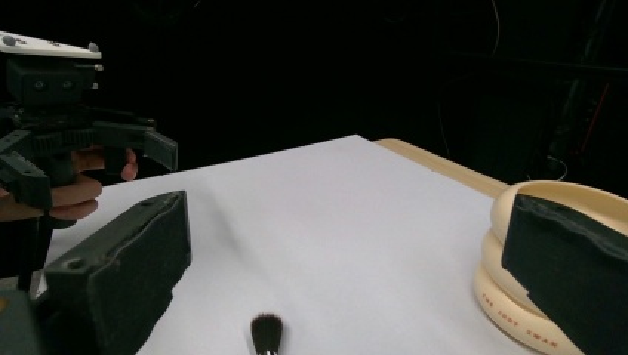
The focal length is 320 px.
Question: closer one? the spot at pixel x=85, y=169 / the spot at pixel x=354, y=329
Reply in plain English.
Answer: Closer: the spot at pixel x=354, y=329

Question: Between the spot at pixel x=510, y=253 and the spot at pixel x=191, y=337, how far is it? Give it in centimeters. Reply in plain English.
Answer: Roughly 24.3 cm.

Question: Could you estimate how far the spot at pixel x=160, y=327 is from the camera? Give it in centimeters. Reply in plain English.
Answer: I'd say 25.6 cm.

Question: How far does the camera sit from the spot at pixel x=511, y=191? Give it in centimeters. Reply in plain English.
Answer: Close to 24.5 cm.

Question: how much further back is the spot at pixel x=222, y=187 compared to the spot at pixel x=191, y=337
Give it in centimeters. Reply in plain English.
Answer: The spot at pixel x=222, y=187 sits 21.9 cm further back.

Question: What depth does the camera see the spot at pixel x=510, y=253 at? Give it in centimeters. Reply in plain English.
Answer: Roughly 8.4 cm from the viewpoint.

